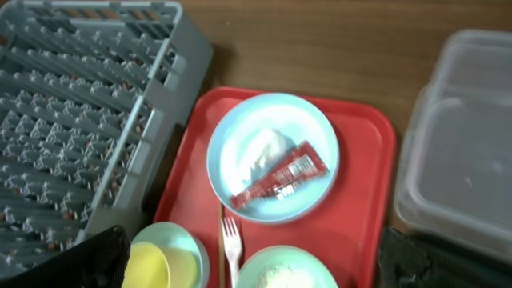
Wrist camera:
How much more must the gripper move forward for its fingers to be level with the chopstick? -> About 8.9 inches
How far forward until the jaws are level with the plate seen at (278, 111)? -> About 11.6 inches
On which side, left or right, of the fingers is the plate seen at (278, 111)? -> Right
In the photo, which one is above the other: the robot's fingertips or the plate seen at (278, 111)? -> The plate seen at (278, 111)
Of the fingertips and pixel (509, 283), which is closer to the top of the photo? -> The fingertips
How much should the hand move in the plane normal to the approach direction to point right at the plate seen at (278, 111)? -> Right: 1.3 inches; down: 1.8 inches
